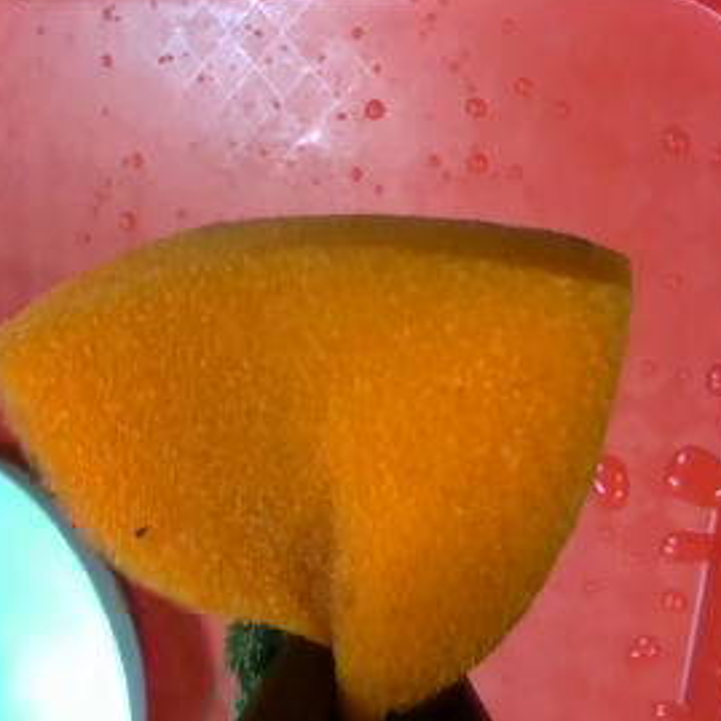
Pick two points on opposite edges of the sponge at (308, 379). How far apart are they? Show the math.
Physical size: about 4.2 cm
Edges: (182, 602), (400, 217)
Apparent size = sqrt((400 - 182)^2 + (602 - 217)^2) = 442 px
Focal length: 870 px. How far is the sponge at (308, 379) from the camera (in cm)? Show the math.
Depth = focal length * physical size / apparent size = 870 * 4.2 / 442 = 8.3 cm
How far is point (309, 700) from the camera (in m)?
0.077
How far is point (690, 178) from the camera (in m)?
0.203
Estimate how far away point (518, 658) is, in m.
0.254
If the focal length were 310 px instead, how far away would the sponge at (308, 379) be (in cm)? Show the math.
Depth = focal length * physical size / apparent size = 310 * 4.2 / 442 = 2.9 cm
